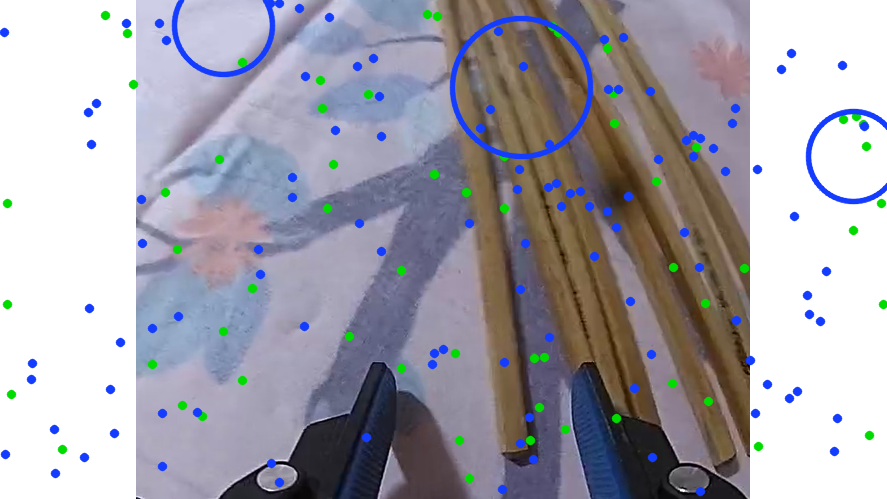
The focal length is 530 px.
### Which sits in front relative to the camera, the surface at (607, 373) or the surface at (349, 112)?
Depth-wise, of the surface at (607, 373) and the surface at (349, 112), the nearer is the surface at (607, 373).

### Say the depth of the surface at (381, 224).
The z-distance from the camera to the surface at (381, 224) is 0.151 m.

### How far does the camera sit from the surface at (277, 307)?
The camera's distance to the surface at (277, 307) comes out to 0.138 m.

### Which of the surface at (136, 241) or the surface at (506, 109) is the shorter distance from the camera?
From the camera's viewpoint, the closer of the surface at (136, 241) and the surface at (506, 109) is the surface at (136, 241).

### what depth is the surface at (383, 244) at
In camera coordinates, the surface at (383, 244) has a depth of 0.149 m.

